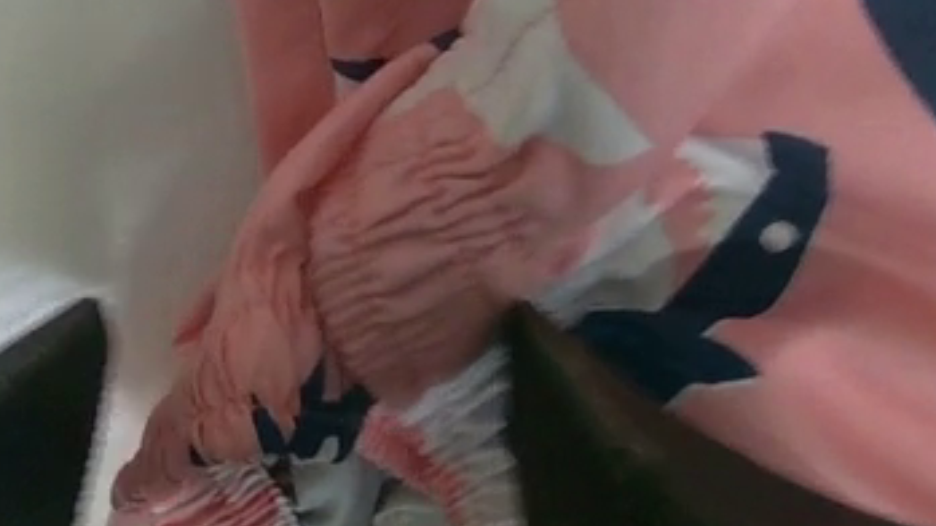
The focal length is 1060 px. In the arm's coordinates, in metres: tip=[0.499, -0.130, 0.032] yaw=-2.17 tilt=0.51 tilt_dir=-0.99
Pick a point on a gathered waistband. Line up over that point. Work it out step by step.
Gathered waistband: pixel (371, 275)
Going straight down, the gripper lands at: (299, 313)
Gap right in the picture ≈ 0.005 m
Gap up in the picture ≈ 0.017 m
Picture right, in the arm's axes = (cos(yaw), sin(yaw)) = (cos(-2.17), sin(-2.17)) = (-0.564, -0.826)
Picture up, in the arm's axes = (-sin(yaw), cos(yaw)) = (0.826, -0.564)
Move = gap right · picture right + gap up · picture up = 0.005 · (-0.564, -0.826) + 0.017 · (0.826, -0.564) = (0.011, -0.014) m
Goal = tip + move = (0.499, -0.130) + (0.011, -0.014) = (0.510, -0.144) m
Distance to move = √(0.011² + (-0.014)²) = 0.018 m
Already lined up (within 0.02 m)? 0.018 < 0.02, so yes
